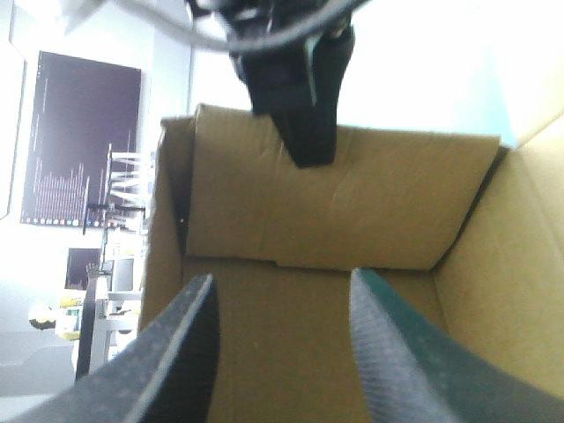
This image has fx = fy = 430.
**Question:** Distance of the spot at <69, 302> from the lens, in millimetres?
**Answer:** about 2405 millimetres

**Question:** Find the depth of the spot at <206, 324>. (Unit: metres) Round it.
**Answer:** about 0.10 metres

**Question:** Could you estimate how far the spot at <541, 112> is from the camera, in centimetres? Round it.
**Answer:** about 24 centimetres

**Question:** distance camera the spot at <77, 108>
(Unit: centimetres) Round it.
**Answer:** about 436 centimetres

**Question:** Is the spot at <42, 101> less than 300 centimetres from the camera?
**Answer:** no

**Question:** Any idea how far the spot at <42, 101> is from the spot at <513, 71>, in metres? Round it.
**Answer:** about 4.76 metres

